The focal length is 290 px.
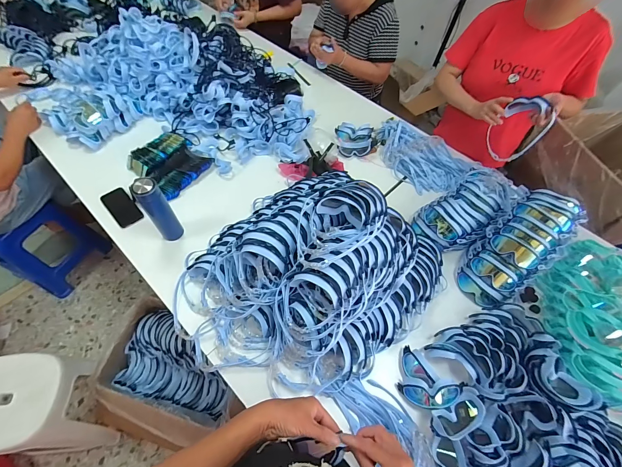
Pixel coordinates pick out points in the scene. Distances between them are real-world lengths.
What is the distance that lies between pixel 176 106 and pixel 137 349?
1.061 meters

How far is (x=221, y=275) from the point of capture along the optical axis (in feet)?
2.613

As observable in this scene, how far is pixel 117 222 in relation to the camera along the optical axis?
952 mm

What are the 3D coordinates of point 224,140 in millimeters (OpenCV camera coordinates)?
(-358, -383, 1196)

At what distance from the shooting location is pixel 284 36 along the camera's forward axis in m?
1.816

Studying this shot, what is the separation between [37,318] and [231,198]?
1.430 metres

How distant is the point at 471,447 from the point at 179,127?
1.393 metres

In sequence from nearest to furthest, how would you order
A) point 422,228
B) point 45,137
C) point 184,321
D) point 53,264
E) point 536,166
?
point 184,321, point 422,228, point 45,137, point 536,166, point 53,264

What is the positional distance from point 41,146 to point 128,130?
12.72 inches

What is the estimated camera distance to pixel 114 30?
1.357 m

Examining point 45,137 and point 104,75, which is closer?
point 45,137

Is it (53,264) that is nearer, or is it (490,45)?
(490,45)

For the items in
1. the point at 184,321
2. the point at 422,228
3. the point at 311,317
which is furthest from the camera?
the point at 422,228

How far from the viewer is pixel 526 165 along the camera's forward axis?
1.338 m

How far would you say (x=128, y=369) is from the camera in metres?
1.239

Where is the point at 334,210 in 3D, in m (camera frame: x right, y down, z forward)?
(0.063, -0.062, 0.784)

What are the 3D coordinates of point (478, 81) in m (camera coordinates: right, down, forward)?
(0.633, -0.574, 1.091)

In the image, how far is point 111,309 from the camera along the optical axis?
160.8 cm

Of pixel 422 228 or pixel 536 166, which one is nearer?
pixel 422 228

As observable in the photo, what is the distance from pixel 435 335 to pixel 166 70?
4.620 feet

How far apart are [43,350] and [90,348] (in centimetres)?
21.1

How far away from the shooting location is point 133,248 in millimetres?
902

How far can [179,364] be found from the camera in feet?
4.105
